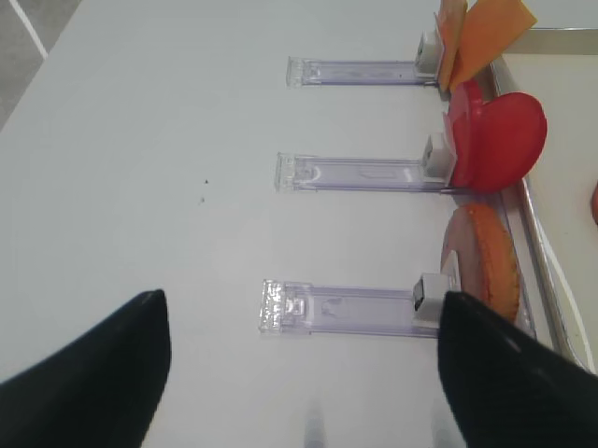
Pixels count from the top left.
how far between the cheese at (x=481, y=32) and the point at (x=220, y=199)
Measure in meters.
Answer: Straight line: 0.275 meters.
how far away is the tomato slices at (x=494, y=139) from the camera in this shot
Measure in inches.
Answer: 14.1 inches or so.
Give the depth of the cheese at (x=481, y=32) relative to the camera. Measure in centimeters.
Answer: I'd estimate 41.0 centimeters.
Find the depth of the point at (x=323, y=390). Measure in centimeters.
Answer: The depth is 30.4 centimeters.
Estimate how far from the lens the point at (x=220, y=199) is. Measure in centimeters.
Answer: Approximately 40.2 centimeters.
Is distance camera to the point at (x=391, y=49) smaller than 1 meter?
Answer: Yes
